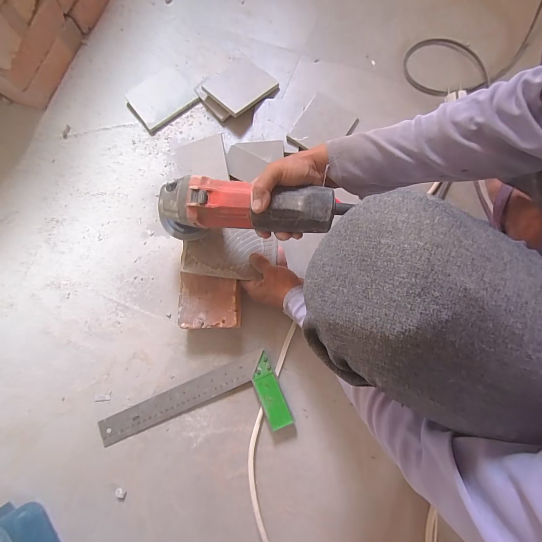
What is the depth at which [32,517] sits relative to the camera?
457mm

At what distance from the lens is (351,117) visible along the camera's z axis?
0.591 m

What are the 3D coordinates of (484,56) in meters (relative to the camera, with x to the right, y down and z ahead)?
(0.429, -0.431, 0.612)

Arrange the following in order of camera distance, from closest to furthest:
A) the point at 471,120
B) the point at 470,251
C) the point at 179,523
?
the point at 470,251 → the point at 471,120 → the point at 179,523

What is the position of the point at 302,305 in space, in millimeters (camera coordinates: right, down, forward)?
(45, 48, 425)

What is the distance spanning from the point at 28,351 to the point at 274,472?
0.460 meters

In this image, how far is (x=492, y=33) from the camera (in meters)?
0.613

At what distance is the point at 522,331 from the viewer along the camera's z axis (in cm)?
15.5

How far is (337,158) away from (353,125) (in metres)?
0.268

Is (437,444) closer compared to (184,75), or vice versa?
(437,444)

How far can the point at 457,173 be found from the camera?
33.6 cm

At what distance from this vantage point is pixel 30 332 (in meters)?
0.529

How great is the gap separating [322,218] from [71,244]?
47.2 centimetres

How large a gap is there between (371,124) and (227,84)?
29.0cm

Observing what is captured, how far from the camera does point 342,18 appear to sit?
2.049 ft

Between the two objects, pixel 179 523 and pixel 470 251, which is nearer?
pixel 470 251

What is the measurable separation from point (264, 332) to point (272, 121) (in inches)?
15.71

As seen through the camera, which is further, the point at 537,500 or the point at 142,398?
the point at 142,398

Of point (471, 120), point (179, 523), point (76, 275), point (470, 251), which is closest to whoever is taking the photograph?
point (470, 251)

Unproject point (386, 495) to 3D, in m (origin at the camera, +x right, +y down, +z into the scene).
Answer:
(0.174, 0.340, 0.459)

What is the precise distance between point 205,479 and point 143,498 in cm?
9.9

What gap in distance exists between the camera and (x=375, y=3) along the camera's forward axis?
62.5 centimetres

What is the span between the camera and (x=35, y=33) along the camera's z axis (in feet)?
1.759
